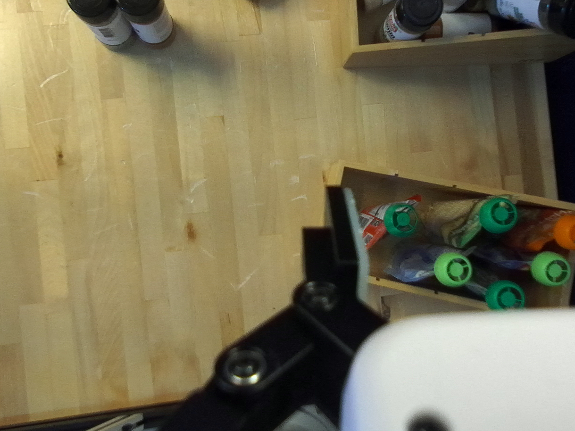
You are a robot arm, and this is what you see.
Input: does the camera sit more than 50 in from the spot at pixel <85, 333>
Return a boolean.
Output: False
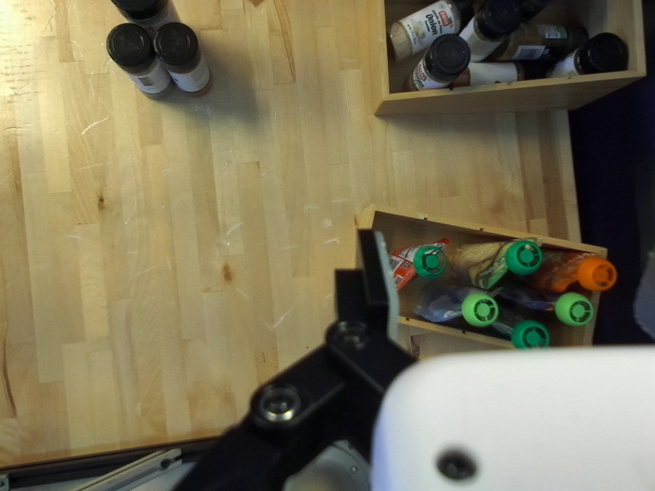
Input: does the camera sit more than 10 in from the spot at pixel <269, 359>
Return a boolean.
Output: True
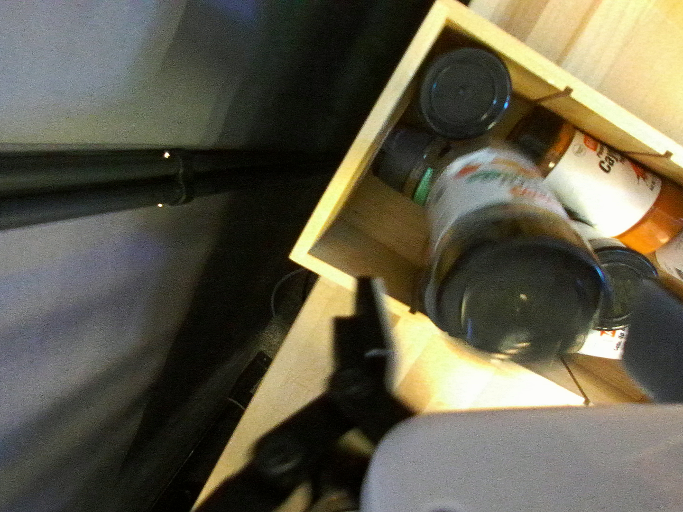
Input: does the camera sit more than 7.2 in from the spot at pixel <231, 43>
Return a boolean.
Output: True
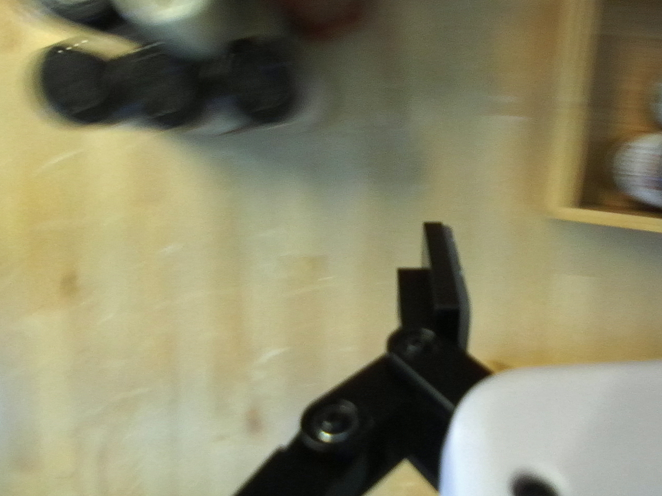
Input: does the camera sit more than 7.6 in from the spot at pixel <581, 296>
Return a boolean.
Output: True
